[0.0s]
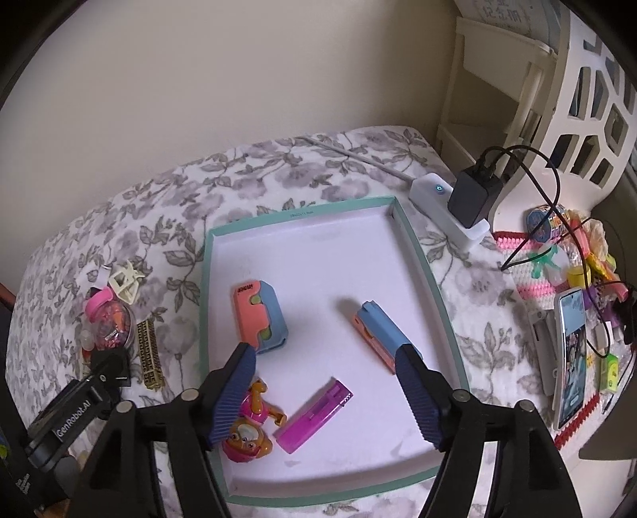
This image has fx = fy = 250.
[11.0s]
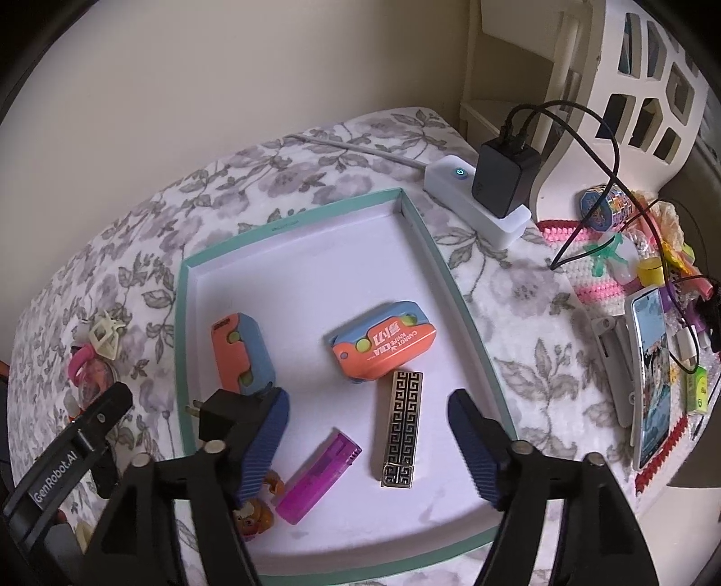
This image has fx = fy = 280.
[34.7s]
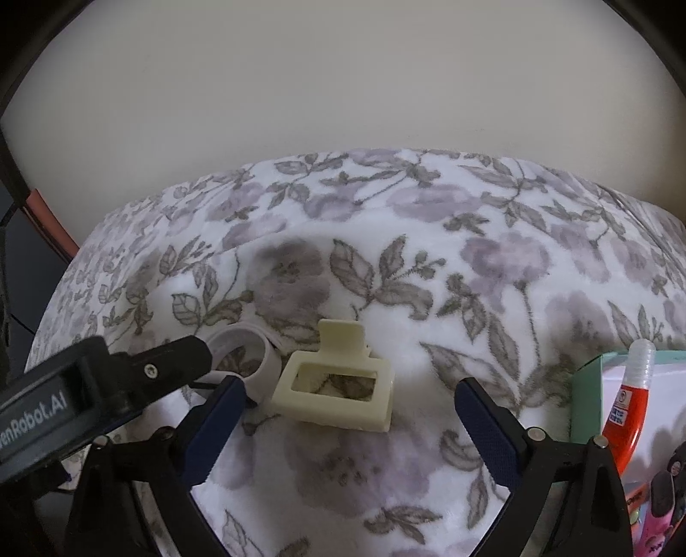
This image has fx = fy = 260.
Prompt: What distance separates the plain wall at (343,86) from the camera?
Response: About 8.5in

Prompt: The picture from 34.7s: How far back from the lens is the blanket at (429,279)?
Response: About 6.2in

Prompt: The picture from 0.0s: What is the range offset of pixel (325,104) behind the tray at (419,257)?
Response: About 5.1in

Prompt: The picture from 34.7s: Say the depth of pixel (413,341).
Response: About 5.5in

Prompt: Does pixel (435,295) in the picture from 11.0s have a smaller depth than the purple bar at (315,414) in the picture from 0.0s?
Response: No

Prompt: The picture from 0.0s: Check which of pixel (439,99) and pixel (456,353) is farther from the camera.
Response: Pixel (439,99)

